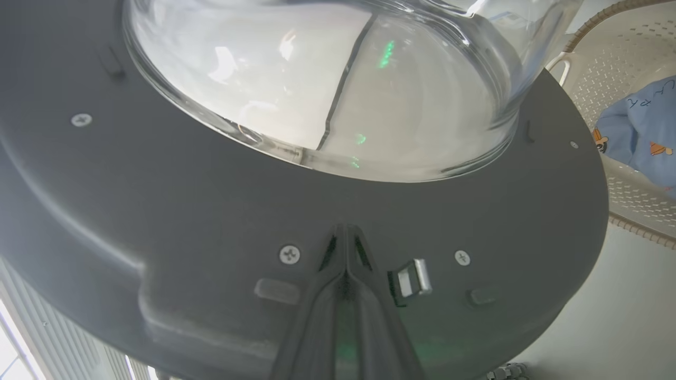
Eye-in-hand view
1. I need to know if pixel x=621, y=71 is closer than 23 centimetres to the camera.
No
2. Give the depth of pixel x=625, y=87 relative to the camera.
Depth: 34.4 centimetres.
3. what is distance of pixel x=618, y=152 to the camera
Close to 34.1 centimetres.
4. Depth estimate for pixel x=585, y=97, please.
Roughly 36.0 centimetres.
